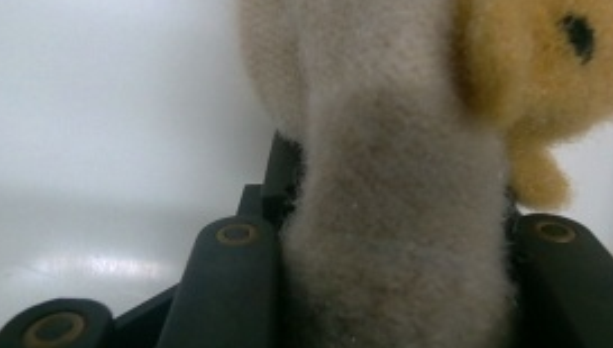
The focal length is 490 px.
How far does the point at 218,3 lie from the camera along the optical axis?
0.393 feet

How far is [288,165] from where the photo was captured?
0.10m

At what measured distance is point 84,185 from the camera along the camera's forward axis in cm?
12.1

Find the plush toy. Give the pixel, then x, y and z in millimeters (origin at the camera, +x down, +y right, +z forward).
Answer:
(396, 239), at (9, 13, 70)

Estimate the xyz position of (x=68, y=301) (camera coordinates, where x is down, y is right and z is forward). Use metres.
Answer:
(0.017, -0.032, 0.067)

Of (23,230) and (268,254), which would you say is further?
(23,230)

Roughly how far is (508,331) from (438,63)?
1.55 inches

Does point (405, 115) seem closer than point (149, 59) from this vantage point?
Yes

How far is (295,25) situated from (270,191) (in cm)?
3.0

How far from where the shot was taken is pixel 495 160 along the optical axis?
0.07 metres

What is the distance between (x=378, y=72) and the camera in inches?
2.82

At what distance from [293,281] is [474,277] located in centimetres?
2.7

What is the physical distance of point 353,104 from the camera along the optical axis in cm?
7.3

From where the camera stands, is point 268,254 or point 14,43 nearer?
point 268,254

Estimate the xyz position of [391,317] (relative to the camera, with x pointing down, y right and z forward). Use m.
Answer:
(0.020, 0.012, 0.068)

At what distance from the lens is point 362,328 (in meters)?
0.07

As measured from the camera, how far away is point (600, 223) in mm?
144

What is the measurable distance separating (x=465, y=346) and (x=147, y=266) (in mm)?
86
